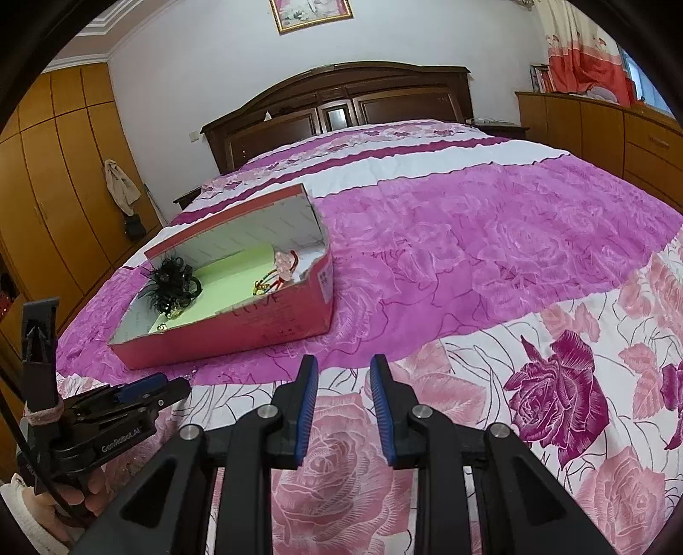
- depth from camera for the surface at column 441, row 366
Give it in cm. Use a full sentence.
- The z-distance from the camera to the surface at column 441, row 366 is 15.4cm.
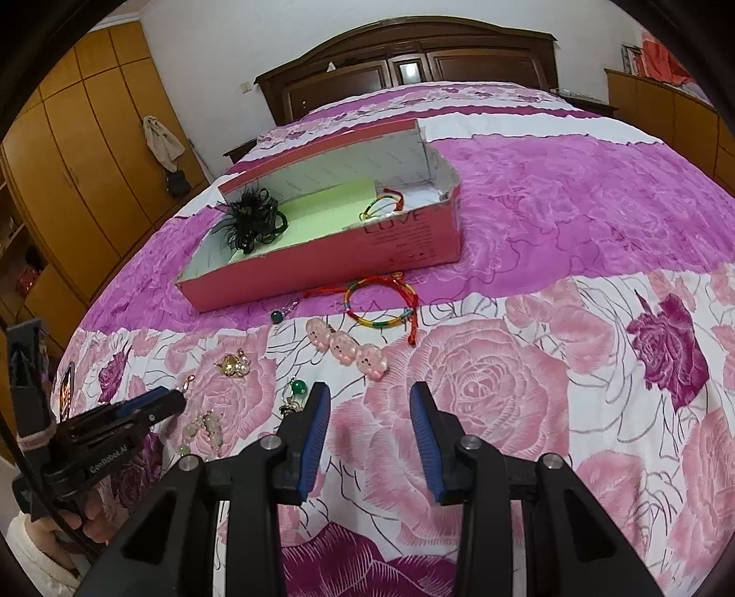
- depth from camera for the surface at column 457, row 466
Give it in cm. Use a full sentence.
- The z-distance from the camera to the surface at column 457, row 466 is 7.0cm.
